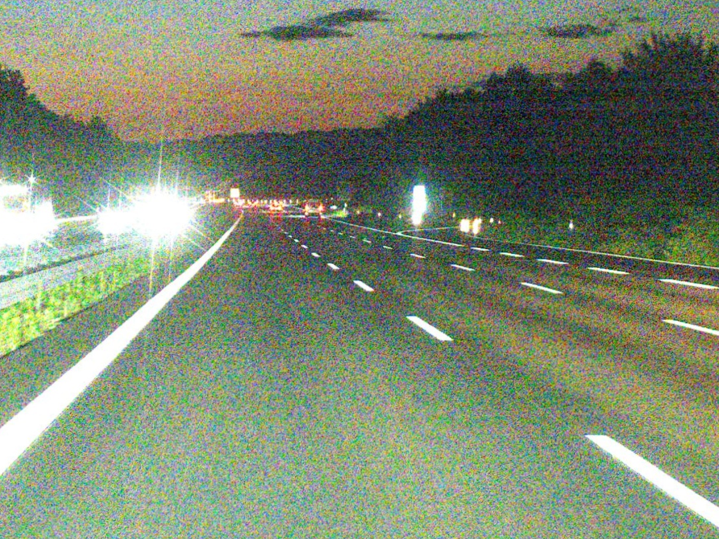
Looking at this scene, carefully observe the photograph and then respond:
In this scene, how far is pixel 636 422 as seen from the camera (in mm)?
17118

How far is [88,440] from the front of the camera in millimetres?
15139

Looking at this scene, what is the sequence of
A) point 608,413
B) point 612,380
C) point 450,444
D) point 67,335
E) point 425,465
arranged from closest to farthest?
point 425,465 < point 450,444 < point 608,413 < point 612,380 < point 67,335

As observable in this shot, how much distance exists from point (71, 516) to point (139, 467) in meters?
2.20

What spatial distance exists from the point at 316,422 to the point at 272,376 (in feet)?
14.7

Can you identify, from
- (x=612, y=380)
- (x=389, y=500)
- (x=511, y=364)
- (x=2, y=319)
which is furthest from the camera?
(x=2, y=319)

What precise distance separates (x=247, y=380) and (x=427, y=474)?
7303 millimetres

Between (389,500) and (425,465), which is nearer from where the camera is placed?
(389,500)

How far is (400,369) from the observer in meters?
22.4

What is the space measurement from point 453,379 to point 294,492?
859cm

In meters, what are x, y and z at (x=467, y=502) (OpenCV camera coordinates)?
(0.58, 1.24, 12.28)

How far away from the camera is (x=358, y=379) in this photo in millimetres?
20826

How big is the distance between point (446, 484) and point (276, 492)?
3.56ft

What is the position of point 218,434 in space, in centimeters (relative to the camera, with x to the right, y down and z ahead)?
(-96, 112, 1555)

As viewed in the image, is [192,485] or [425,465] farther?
[425,465]

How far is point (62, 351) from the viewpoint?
80.7ft

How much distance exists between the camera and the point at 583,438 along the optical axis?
15827mm

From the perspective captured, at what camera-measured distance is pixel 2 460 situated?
1394 cm

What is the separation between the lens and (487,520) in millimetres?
11518

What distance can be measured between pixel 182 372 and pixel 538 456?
293 inches

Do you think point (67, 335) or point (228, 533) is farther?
point (67, 335)

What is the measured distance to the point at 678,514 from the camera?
11.9 metres

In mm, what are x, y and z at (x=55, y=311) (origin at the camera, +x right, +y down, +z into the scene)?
(-4021, 556, 30136)
